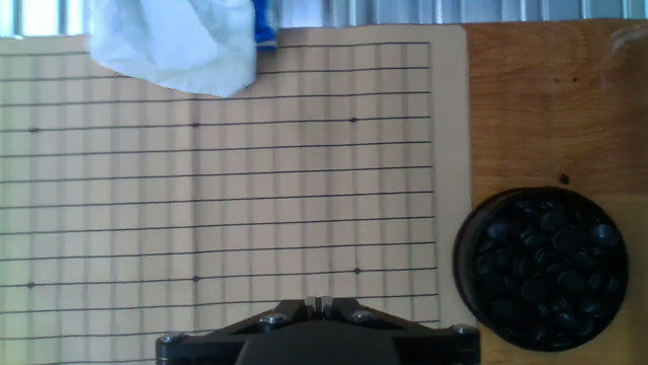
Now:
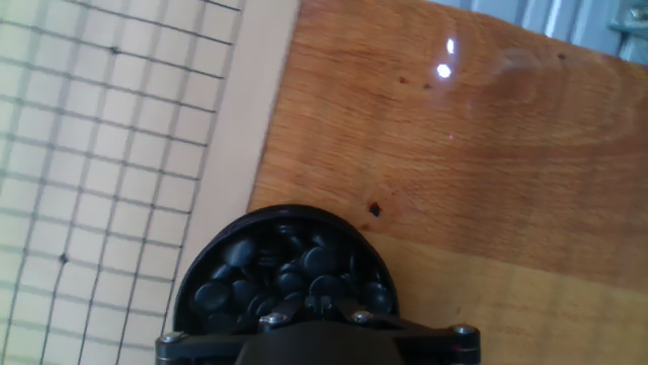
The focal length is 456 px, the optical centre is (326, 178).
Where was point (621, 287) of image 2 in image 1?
out of view
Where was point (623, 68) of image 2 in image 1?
out of view
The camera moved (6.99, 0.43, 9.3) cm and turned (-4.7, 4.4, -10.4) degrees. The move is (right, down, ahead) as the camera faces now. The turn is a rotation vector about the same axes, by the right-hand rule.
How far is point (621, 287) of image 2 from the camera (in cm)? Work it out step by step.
Same point in image 1: out of view, so can't triangulate
Depth ≈ 33.9 cm
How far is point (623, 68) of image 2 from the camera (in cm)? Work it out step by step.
Same point in image 1: out of view, so can't triangulate
Depth ≈ 32.9 cm
